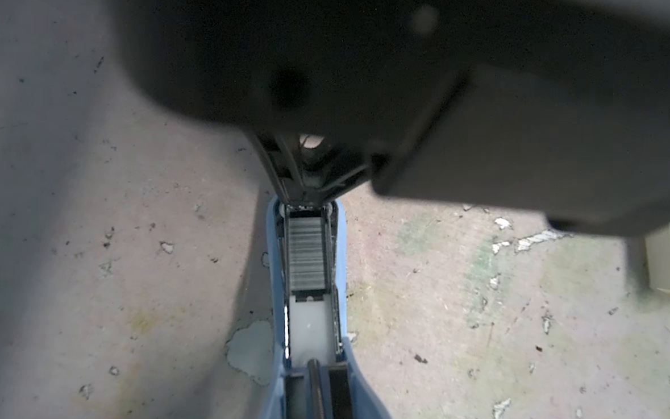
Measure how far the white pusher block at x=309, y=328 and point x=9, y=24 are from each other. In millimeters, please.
I get 148 mm.
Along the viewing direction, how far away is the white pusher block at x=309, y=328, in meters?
The camera is 0.122 m from the white pusher block at x=309, y=328.
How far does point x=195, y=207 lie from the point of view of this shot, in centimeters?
14.0 cm from the camera.
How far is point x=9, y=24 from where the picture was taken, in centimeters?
Point x=9, y=24 sits about 14.1 cm away.
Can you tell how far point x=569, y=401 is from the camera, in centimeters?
About 15.0 cm from the camera.
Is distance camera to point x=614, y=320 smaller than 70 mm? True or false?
false
